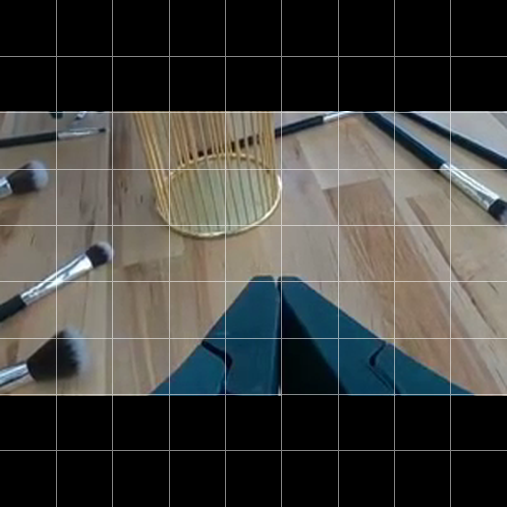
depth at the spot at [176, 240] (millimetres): 314
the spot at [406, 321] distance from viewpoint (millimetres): 261
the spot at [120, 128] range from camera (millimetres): 407
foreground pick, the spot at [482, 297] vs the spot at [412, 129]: spot at [482, 297]
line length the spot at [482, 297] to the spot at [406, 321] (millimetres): 41
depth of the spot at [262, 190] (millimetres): 313
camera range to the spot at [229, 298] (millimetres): 280
